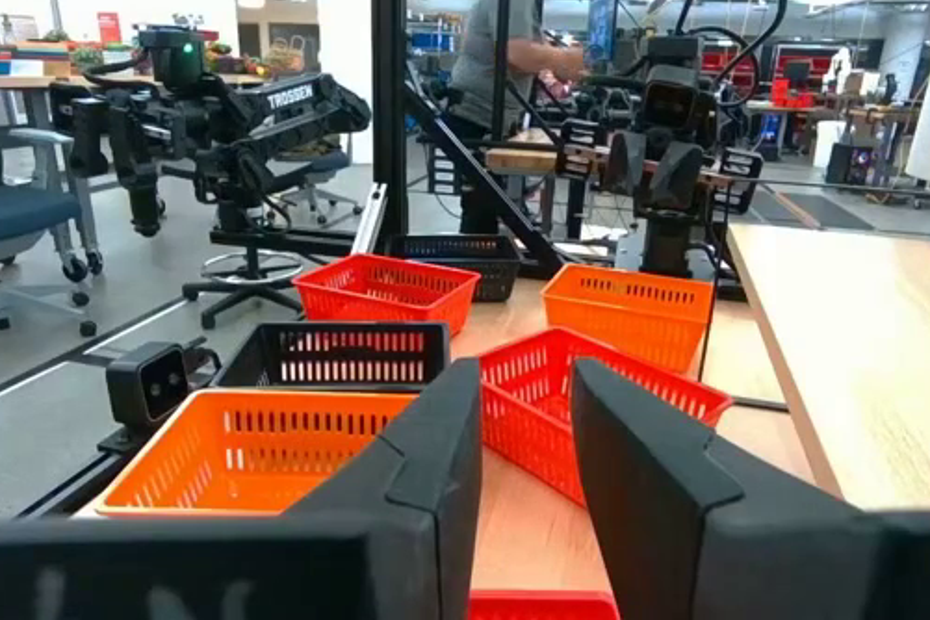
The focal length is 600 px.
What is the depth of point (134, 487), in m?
0.295
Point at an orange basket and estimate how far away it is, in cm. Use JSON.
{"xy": [249, 444], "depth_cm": 37.7}
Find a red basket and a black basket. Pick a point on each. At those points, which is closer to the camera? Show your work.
Red basket: pixel (344, 301), depth ≈ 54.4 cm
Black basket: pixel (312, 357), depth ≈ 48.7 cm
Compare the depths: 48.7 < 54.4
Closer to the camera: black basket
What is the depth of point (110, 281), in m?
3.354
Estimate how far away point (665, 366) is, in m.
0.533
